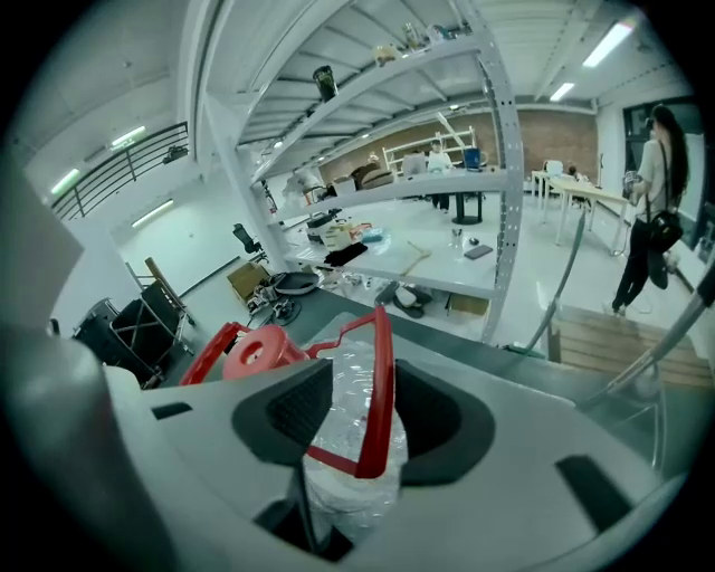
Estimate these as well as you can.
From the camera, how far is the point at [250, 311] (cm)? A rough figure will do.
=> Roughly 155 cm.
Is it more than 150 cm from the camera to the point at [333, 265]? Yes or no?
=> No.
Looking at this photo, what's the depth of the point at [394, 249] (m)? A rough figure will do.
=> The point at [394, 249] sits about 1.08 m away.
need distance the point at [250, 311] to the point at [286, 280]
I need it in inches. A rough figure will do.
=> roughly 19 in
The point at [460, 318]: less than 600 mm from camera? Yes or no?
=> No.
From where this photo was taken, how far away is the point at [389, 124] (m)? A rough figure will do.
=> I'd say 0.88 m.
